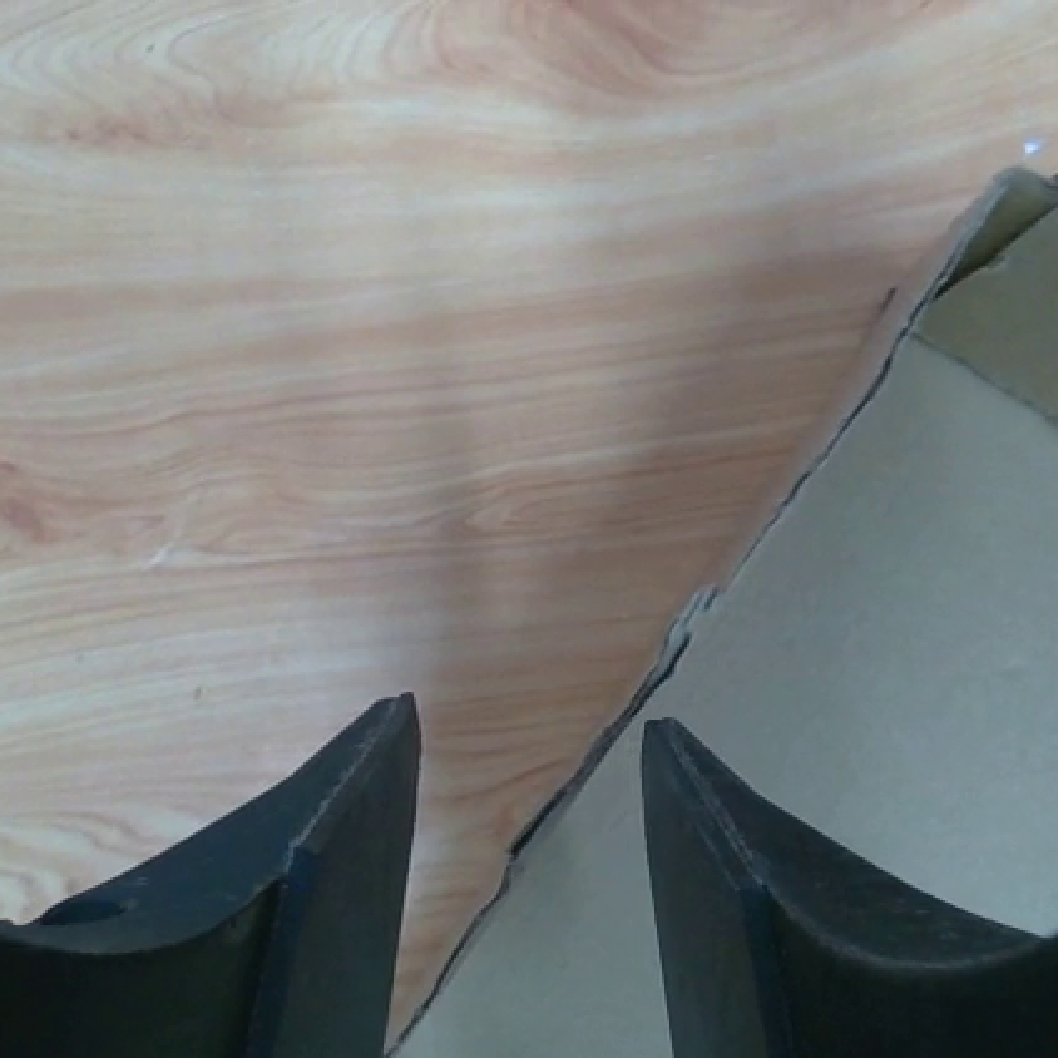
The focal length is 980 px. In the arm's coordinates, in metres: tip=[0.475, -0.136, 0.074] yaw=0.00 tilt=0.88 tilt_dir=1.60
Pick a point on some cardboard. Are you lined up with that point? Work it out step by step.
Cardboard: pixel (1006, 648)
Going straight down, the gripper lands at: (536, 695)
Gap right in the picture ≈ 0.098 m
Gap up in the picture ≈ 0.012 m
Picture right, in the arm's axes = (cos(yaw), sin(yaw)) = (cos(0.00), sin(0.00)) = (1.000, 0.000)
Picture up, in the arm's axes = (-sin(yaw), cos(yaw)) = (0.000, 1.000)
Move = gap right * picture right + gap up * picture up = 0.098 * (1.000, 0.000) + 0.012 * (0.000, 1.000) = (0.098, 0.012) m
Goal = tip + move = (0.475, -0.136) + (0.098, 0.012) = (0.573, -0.124) m
Distance to move = sqrt(0.098^2 + 0.012^2) = 0.099 m
Lined up (within 0.02 m)? 0.099 >= 0.02, so no
